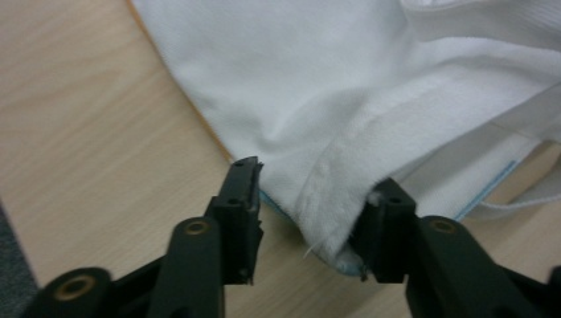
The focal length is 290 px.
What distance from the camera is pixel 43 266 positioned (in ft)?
0.45

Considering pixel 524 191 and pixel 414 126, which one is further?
pixel 524 191

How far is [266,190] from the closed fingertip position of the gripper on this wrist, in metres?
0.02

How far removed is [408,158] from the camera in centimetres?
9.0

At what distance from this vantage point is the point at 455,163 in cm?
12.7

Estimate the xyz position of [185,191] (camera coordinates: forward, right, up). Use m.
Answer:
(0.146, -0.048, -0.016)

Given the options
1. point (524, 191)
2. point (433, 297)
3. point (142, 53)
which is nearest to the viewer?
point (433, 297)

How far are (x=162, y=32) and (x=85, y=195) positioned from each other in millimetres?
100

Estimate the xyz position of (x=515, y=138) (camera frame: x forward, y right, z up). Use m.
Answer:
(0.130, 0.107, 0.010)

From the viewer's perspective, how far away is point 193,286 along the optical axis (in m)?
0.05

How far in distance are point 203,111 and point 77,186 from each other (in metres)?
0.08

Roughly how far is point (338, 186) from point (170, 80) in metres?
0.12

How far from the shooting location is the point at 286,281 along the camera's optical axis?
0.13 meters

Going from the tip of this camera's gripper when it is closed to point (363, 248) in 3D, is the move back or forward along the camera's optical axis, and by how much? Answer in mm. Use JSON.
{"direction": "back", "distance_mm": 30}

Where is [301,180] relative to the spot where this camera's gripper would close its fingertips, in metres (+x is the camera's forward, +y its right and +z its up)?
(0.010, -0.001, -0.002)

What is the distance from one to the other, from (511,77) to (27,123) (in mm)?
236

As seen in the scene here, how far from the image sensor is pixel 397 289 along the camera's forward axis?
0.13 meters

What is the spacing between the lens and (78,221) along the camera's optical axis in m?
0.14

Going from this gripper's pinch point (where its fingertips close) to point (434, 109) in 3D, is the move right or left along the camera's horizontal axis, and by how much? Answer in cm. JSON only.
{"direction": "right", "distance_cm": 4.3}

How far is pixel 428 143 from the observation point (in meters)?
0.09

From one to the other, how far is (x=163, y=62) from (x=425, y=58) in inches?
5.66

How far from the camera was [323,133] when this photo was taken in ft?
0.44

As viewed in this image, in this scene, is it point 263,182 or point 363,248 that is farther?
point 263,182

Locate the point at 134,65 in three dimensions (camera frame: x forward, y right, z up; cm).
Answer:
(16.7, -8.6, 5.5)

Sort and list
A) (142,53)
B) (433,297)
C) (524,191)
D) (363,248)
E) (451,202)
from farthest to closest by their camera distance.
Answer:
(142,53) → (524,191) → (451,202) → (363,248) → (433,297)

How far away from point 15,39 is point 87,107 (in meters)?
0.07

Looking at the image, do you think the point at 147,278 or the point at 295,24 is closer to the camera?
the point at 147,278
